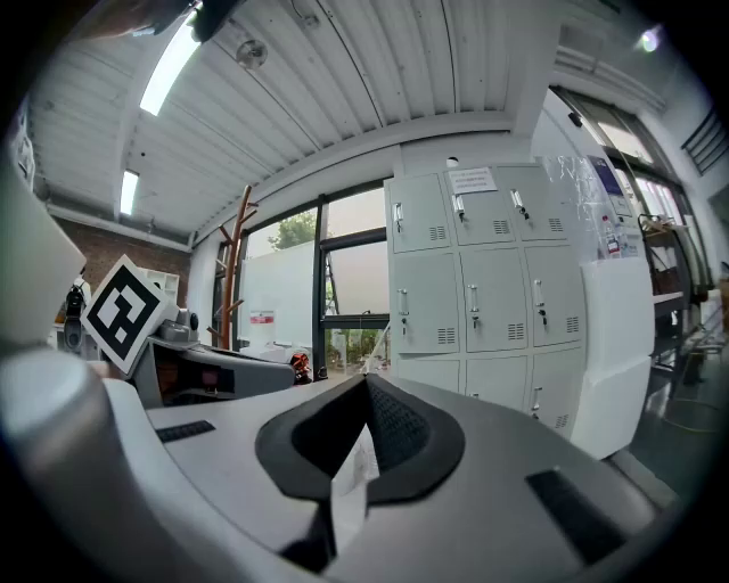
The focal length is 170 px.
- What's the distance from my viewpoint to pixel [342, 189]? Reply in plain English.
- Somewhere near 1.88 metres.
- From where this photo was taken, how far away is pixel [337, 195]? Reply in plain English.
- Somewhere near 1.91 metres.
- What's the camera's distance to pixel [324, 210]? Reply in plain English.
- Roughly 1.91 metres.
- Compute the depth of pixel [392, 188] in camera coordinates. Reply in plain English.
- About 0.84 metres from the camera.
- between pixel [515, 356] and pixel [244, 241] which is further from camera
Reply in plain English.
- Pixel [244, 241] sits farther back.
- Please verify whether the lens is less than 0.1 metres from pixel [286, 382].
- No.
